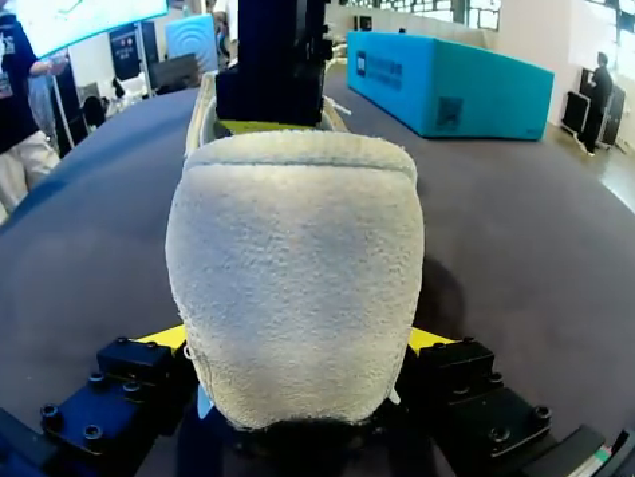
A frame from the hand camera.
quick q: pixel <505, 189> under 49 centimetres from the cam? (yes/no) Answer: Yes.
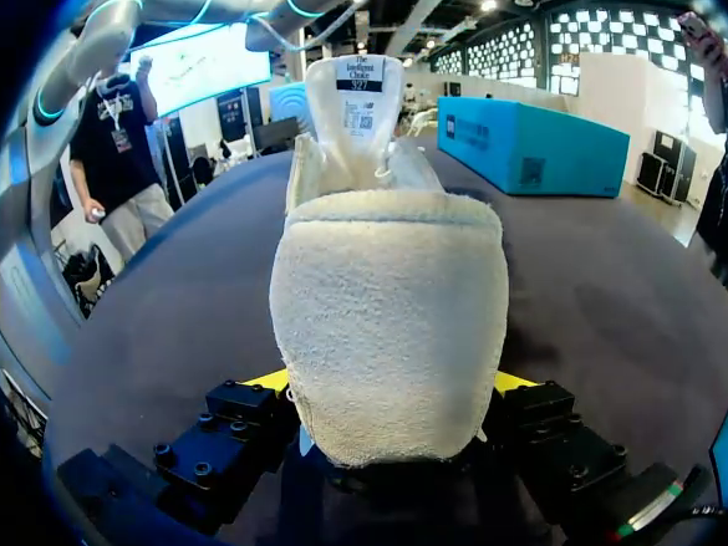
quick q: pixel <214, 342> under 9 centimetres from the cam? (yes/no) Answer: No.
